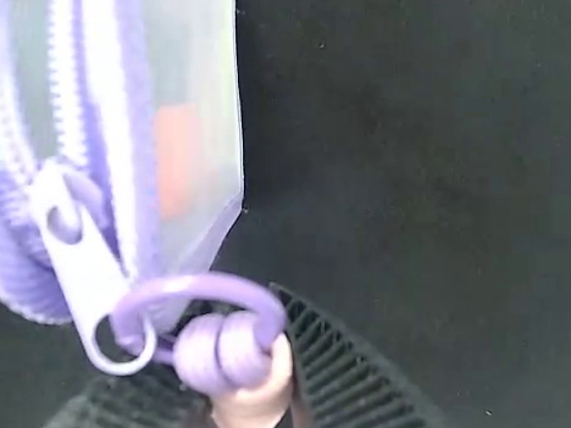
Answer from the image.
What's the z-distance of the surface at [334, 66] from the camera, in inches? Format: JSON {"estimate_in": 11.4}
Can you estimate how far the surface at [409, 46] is from the surface at [569, 12], in inches? Format: JSON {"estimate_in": 3.9}
Is the surface at [459, 103] more than 6.1 inches from where the picture was taken? Format: JSON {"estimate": true}
Please report the distance between the lens and the surface at [569, 12]. Answer in inches. Format: JSON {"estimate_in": 12.4}
Quick one: depth of the surface at [567, 162], in inches? Format: JSON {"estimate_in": 12.5}
